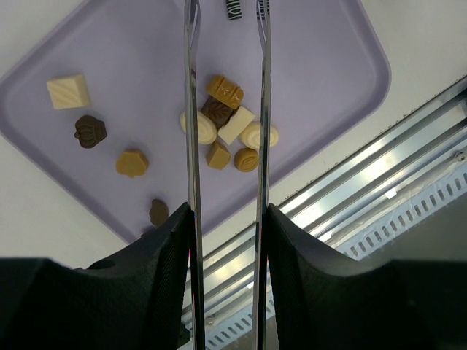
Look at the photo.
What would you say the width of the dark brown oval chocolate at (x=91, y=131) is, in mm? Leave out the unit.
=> 26
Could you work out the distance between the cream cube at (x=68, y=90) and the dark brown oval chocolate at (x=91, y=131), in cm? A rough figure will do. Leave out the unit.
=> 4
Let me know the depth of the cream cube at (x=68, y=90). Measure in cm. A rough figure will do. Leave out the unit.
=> 23
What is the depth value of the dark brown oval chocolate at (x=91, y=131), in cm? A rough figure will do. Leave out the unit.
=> 24
